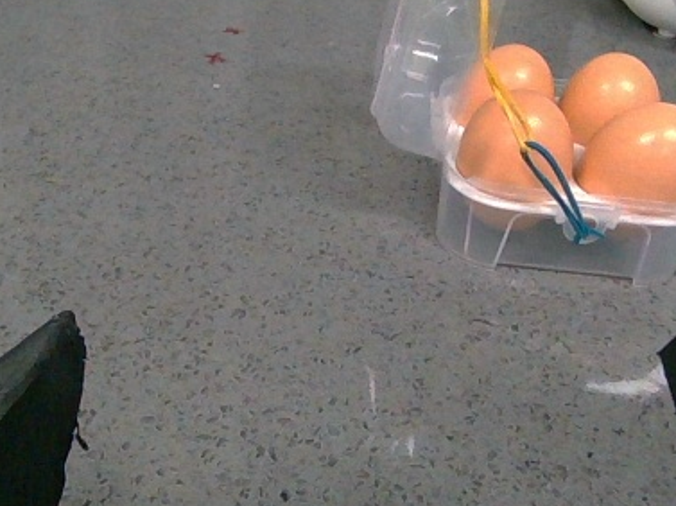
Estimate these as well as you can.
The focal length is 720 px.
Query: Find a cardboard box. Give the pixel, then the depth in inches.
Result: I can't spot any cardboard box.
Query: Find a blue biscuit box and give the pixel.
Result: No blue biscuit box in view, so I can't say.
